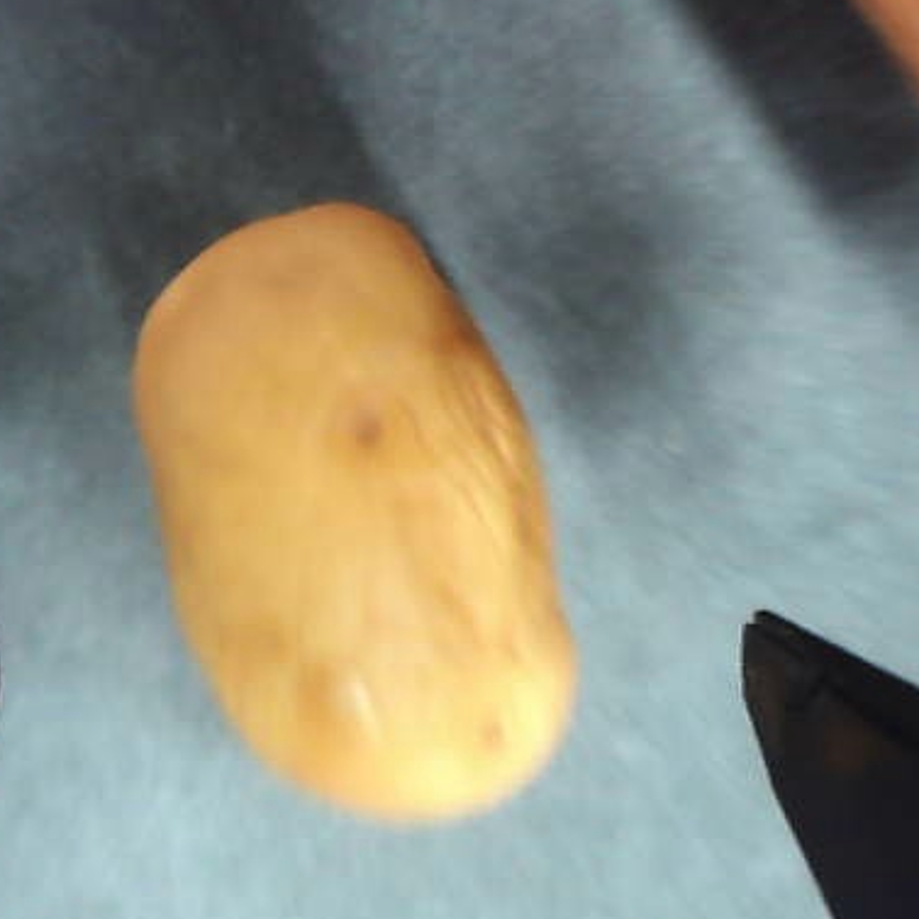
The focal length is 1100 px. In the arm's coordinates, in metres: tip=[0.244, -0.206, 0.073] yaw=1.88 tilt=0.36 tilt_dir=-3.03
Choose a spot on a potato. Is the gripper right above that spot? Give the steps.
Potato: at (352, 508)
Spot straight below the gripper: (368, 640)
Offset right in the picture ≈ -0.002 m
Offset up in the picture ≈ 0.016 m
Picture right, in the arm's axes = (cos(yaw), sin(yaw)) = (cos(1.88), sin(1.88)) = (-0.304, 0.953)
Picture up, in the arm's axes = (-sin(yaw), cos(yaw)) = (-0.953, -0.304)
Move = offset right × picture right + offset up × picture up = -0.002 × (-0.304, 0.953) + 0.016 × (-0.953, -0.304) = (-0.015, -0.007) m
New position = tip + move = (0.244, -0.206) + (-0.015, -0.007) = (0.229, -0.213) m
Distance to move = √((-0.015)² + (-0.007)²) = 0.017 m
Lined up (within 0.02 m)? 0.017 < 0.02, so yes
